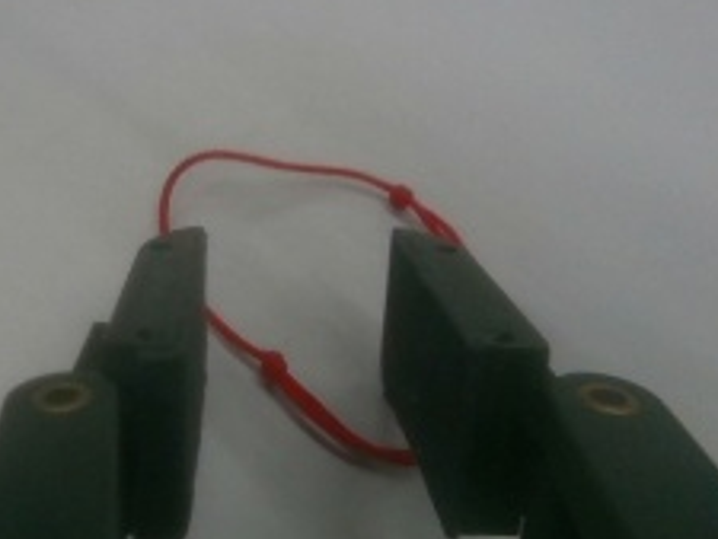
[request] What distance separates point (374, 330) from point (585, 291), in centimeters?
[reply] roughly 4.0 cm
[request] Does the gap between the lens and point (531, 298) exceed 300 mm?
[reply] no
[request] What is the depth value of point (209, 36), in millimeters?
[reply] roughly 152 mm
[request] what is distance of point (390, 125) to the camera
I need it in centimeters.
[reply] roughly 14.7 cm
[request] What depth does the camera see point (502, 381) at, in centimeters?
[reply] roughly 7.5 cm
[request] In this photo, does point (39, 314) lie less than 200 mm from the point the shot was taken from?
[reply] yes
